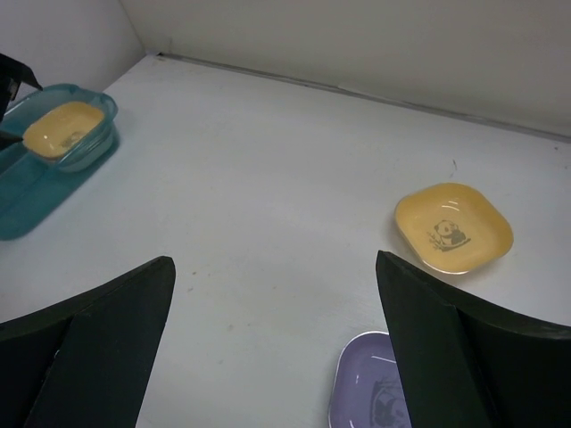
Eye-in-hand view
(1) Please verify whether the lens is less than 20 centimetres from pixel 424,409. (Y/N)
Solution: Y
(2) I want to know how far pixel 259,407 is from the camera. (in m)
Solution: It's 0.42 metres away.
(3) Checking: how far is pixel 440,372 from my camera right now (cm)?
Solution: Depth: 9 centimetres.
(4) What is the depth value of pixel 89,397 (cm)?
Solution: Close to 9 centimetres.
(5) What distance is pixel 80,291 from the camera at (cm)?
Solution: It's roughly 55 centimetres from the lens.
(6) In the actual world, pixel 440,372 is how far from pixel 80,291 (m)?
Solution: My estimate is 0.59 metres.
